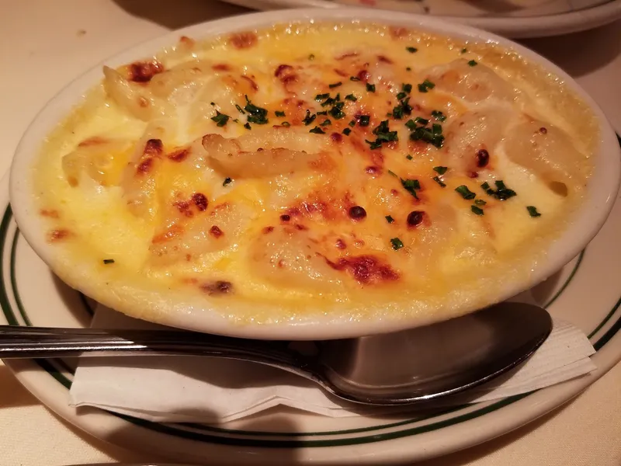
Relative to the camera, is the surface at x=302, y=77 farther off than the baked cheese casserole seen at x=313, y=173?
yes
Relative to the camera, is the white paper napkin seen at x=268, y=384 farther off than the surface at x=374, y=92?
no
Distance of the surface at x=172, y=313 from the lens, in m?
approx. 0.220 metres
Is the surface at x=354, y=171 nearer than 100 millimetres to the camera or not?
no
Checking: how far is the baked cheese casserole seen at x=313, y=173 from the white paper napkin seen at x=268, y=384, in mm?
approx. 66 millimetres
